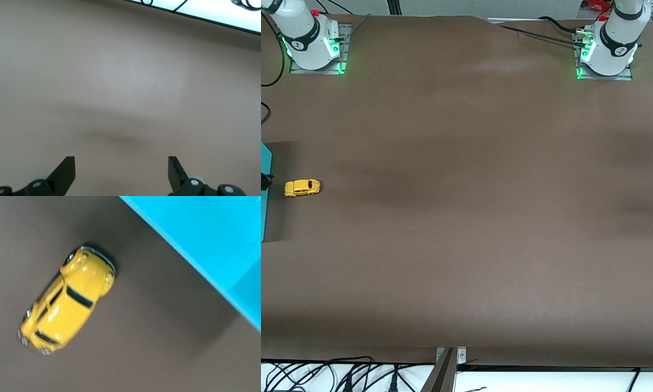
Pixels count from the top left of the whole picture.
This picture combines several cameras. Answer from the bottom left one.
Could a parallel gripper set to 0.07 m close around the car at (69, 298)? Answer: yes
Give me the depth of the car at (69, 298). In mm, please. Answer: 325 mm
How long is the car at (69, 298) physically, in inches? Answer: 4 in
